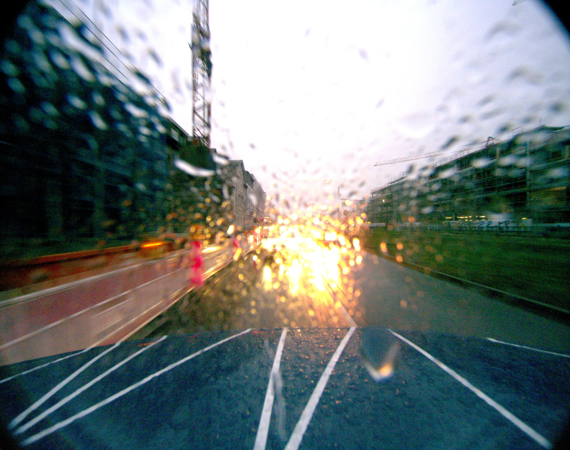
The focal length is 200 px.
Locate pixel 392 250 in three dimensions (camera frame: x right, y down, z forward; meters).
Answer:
(6.08, 1.32, 11.46)

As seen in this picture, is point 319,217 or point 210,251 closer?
point 210,251

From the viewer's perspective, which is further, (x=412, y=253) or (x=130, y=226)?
(x=130, y=226)

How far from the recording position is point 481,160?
157 ft

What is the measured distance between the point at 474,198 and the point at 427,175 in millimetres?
25743

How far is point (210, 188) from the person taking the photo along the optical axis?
10.0 meters

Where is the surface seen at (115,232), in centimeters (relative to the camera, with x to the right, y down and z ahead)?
(-968, 31, 1134)

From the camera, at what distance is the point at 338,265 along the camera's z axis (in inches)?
319

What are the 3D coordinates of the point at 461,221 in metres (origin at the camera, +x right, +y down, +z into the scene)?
(39.39, -1.36, 44.93)

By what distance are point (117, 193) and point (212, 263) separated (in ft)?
31.0

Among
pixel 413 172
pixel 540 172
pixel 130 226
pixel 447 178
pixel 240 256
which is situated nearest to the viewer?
pixel 240 256

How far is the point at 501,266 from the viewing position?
704cm

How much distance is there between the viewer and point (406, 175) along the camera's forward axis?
75.1m

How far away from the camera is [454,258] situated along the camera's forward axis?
9.06 metres

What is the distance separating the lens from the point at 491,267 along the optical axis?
6914mm

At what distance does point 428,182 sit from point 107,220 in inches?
3173

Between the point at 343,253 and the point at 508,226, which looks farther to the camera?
the point at 508,226

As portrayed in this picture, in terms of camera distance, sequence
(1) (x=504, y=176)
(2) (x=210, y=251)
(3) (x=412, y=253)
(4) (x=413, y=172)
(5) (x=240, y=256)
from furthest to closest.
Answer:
1. (4) (x=413, y=172)
2. (1) (x=504, y=176)
3. (3) (x=412, y=253)
4. (5) (x=240, y=256)
5. (2) (x=210, y=251)

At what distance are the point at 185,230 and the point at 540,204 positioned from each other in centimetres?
6097

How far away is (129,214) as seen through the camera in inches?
484

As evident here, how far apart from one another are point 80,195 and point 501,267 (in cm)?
1635

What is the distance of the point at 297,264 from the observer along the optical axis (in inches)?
334

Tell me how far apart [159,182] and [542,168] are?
6118 centimetres
